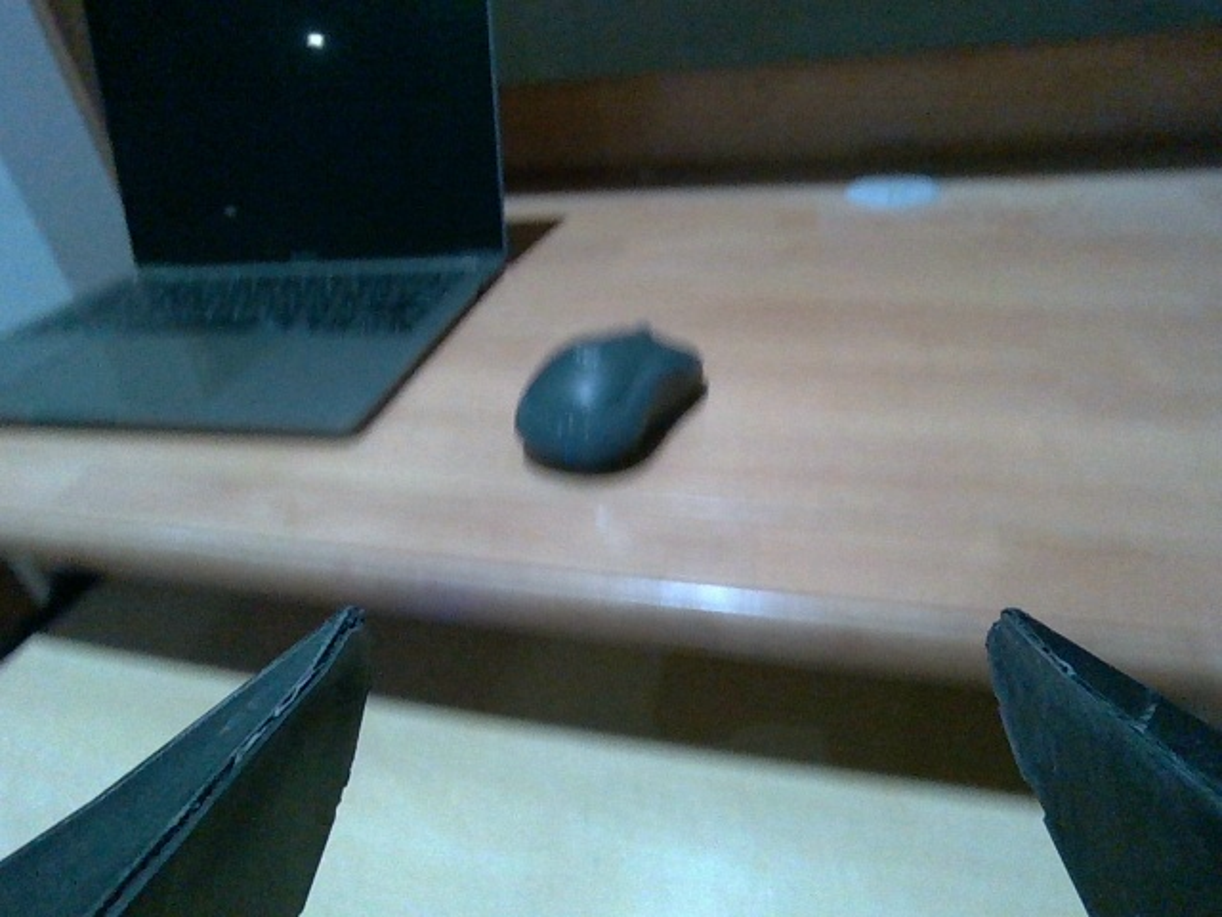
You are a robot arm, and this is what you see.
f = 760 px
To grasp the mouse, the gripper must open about 75 mm.
